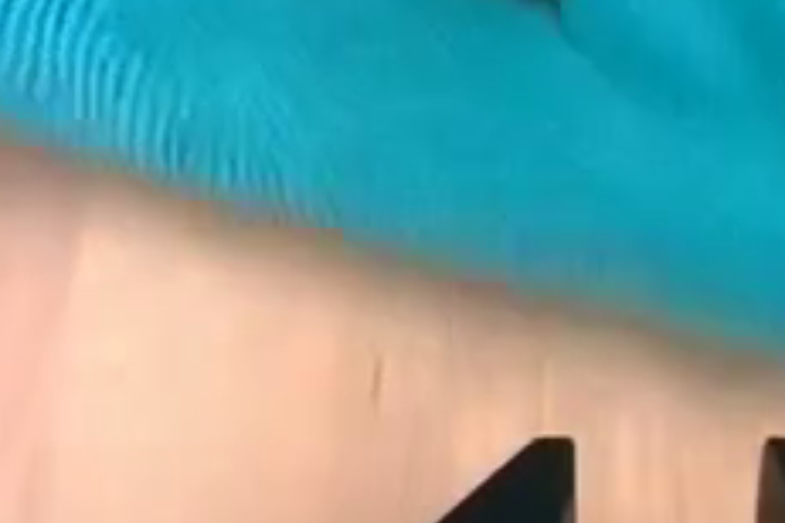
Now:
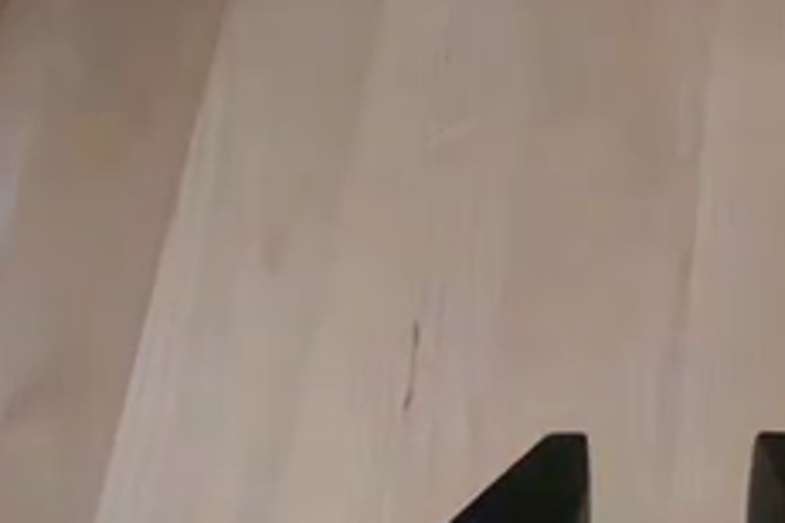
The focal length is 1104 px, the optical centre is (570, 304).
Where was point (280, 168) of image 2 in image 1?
out of view
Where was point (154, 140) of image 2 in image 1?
out of view
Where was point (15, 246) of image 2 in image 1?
out of view
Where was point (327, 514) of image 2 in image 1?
out of view
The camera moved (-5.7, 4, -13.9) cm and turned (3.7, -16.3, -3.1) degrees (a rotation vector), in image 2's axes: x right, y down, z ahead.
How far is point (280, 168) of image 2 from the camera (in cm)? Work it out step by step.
Same point in image 1: out of view, so can't triangulate
Estimated depth ≈ 29.9 cm
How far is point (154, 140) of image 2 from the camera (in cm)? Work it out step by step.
Same point in image 1: out of view, so can't triangulate
Estimated depth ≈ 30.8 cm
